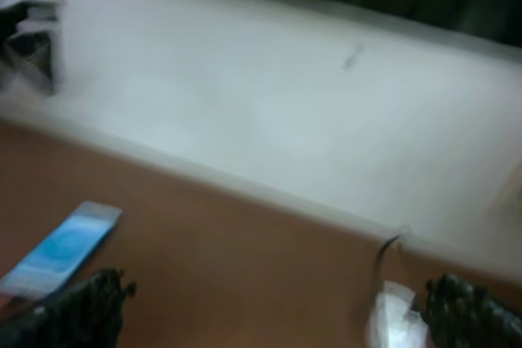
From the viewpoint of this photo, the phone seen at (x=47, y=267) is 0.447 m away.
